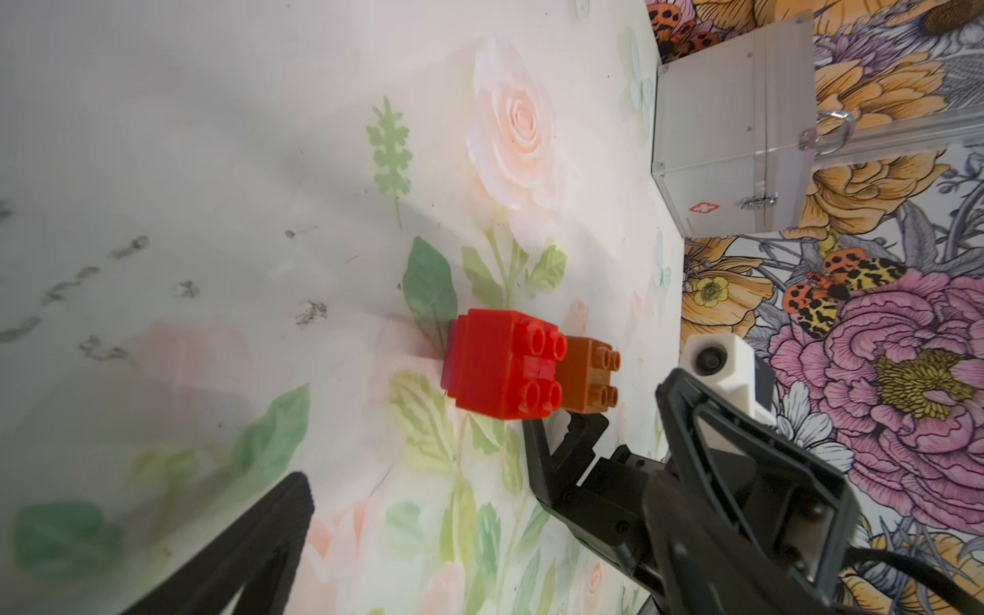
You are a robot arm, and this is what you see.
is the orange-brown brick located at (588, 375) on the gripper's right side yes
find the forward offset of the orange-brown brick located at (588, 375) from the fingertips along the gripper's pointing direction 2.7 in
